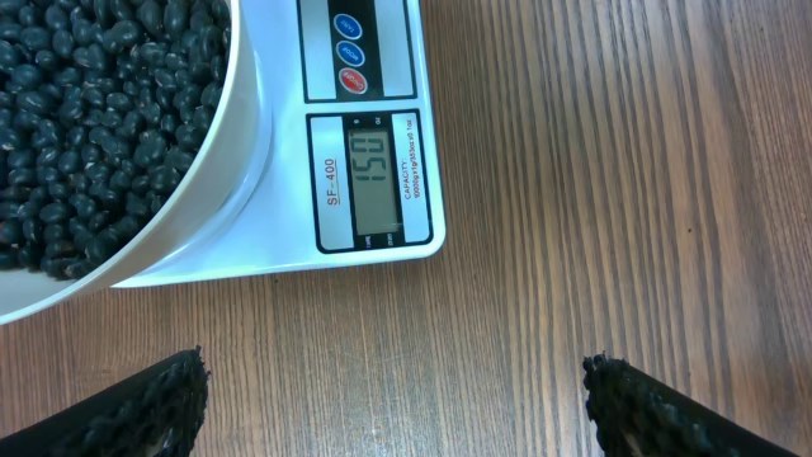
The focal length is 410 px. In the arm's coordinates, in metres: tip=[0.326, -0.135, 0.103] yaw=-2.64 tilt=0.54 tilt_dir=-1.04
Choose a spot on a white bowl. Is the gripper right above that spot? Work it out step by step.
White bowl: pixel (198, 207)
Spot straight below the gripper: (408, 313)
Error right in the picture ~ -0.067 m
Error up in the picture ~ 0.042 m
Picture right, in the arm's axes = (cos(yaw), sin(yaw)) = (cos(-2.64), sin(-2.64)) = (-0.877, -0.481)
Picture up, in the arm's axes = (-sin(yaw), cos(yaw)) = (0.481, -0.877)
Move = error right * picture right + error up * picture up = -0.067 * (-0.877, -0.481) + 0.042 * (0.481, -0.877) = (0.079, -0.005) m
Goal = tip + move = (0.326, -0.135) + (0.079, -0.005) = (0.405, -0.140) m
Distance to move = sqrt(0.079**2 + (-0.005)**2) = 0.079 m
Lined up (within 0.02 m)? 0.079 >= 0.02, so no
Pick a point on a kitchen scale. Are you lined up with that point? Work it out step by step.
Kitchen scale: pixel (334, 205)
Spot straight below the gripper: (408, 313)
Error right in the picture ~ -0.036 m
Error up in the picture ~ 0.053 m
Picture right, in the arm's axes = (cos(yaw), sin(yaw)) = (cos(-2.64), sin(-2.64)) = (-0.877, -0.481)
Picture up, in the arm's axes = (-sin(yaw), cos(yaw)) = (0.481, -0.877)
Move = error right * picture right + error up * picture up = -0.036 * (-0.877, -0.481) + 0.053 * (0.481, -0.877) = (0.057, -0.029) m
Goal = tip + move = (0.326, -0.135) + (0.057, -0.029) = (0.383, -0.164) m
Distance to move = sqrt(0.057**2 + (-0.029)**2) = 0.064 m
Lined up (within 0.02 m)? 0.064 >= 0.02, so no
